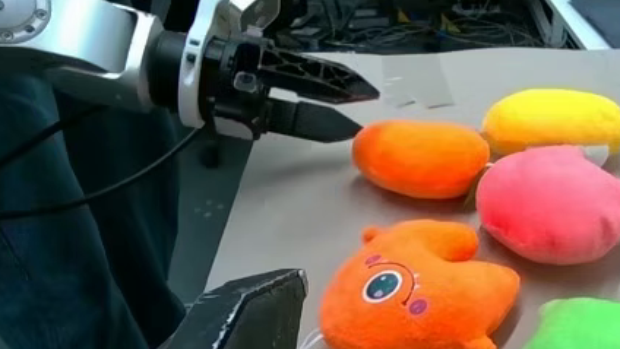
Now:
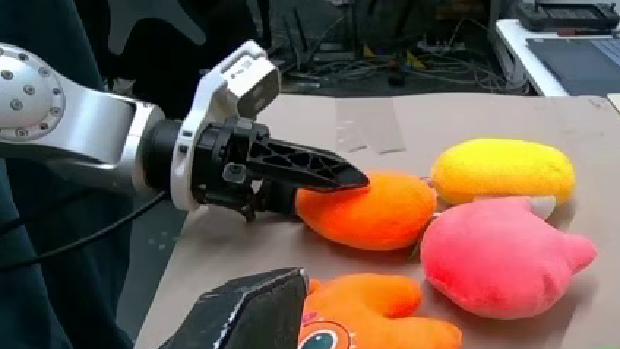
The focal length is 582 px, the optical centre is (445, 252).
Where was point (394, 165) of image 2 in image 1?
[444, 117]
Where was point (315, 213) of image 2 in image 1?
[369, 162]
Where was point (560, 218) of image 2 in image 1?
[614, 166]
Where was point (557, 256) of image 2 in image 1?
[614, 201]
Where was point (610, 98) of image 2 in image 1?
out of view
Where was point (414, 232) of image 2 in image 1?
[468, 181]
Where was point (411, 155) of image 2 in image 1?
[460, 109]
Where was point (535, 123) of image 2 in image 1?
[585, 75]
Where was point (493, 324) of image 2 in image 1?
[549, 270]
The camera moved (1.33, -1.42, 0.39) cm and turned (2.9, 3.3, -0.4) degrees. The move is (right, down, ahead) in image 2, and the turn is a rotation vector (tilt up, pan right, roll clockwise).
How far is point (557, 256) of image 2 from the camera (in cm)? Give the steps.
Same point in image 1: (614, 201)
Lens distortion: small
Without the rotation = (614, 201) rotated by (-2.9, -3.3, 0.4) degrees = (578, 232)
Shift in y = 232 - 256 = -24 px
Pixels from centre = 232 - 252 = -20 px
Depth = (focal length × move down - pixels from centre × move ahead) / shift = (582 × (-1.42) - (-20) × 0.39) / (-24) = (-826.44 - (-7.8)) / (-24) = -818.64 / (-24) = 34.1 cm
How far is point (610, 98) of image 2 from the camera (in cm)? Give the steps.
Same point in image 1: out of view, so can't triangulate
Estimated depth ≈ 64.4 cm
